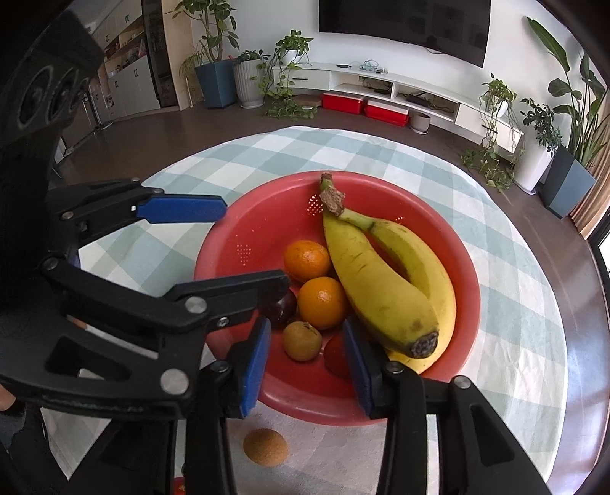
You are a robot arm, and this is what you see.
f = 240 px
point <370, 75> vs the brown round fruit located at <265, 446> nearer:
The brown round fruit located at <265, 446>
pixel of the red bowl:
<248, 232>
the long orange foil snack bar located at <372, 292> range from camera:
Not in view
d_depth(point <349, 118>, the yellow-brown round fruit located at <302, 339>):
1442 millimetres
